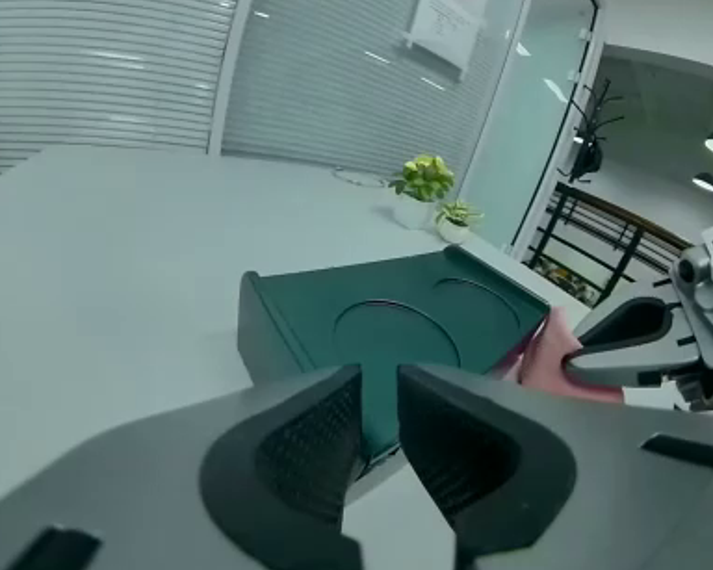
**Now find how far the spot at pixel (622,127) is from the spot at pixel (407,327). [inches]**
184.4 in

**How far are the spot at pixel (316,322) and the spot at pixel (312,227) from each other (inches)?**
11.9 in

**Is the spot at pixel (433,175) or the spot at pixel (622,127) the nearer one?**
the spot at pixel (433,175)

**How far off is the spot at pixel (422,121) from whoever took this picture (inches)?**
36.0 in

